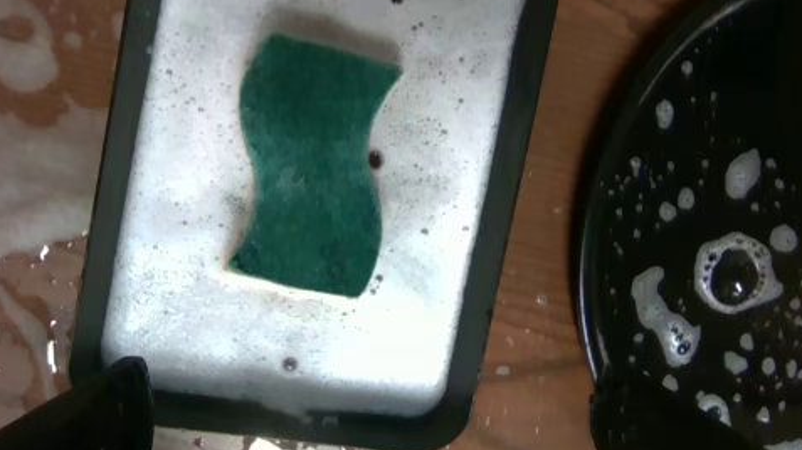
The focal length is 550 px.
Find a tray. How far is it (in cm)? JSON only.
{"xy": [259, 371], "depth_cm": 27.4}
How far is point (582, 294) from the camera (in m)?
0.301
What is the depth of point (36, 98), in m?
0.258
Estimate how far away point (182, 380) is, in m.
0.267
